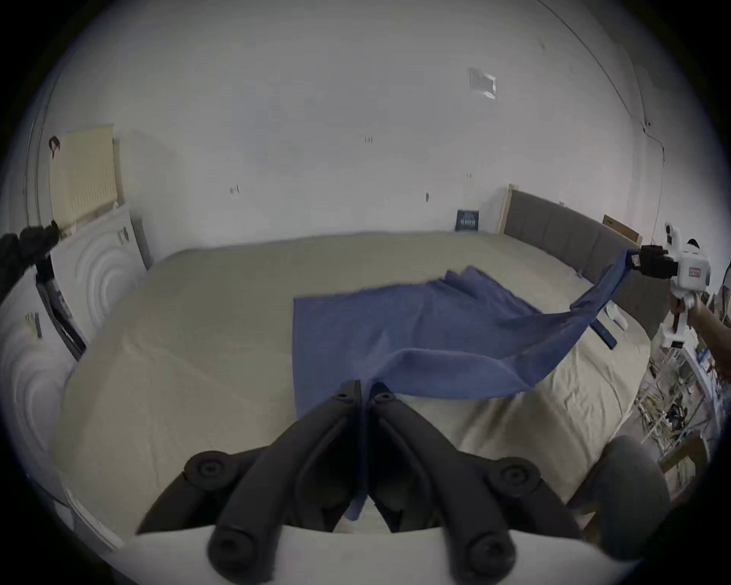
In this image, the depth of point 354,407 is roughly 85 millimetres.
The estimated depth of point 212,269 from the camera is 664 millimetres.
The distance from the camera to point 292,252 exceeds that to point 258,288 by 236 millimetres.
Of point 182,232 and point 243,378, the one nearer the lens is point 243,378.
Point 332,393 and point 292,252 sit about 619 millimetres from each other.
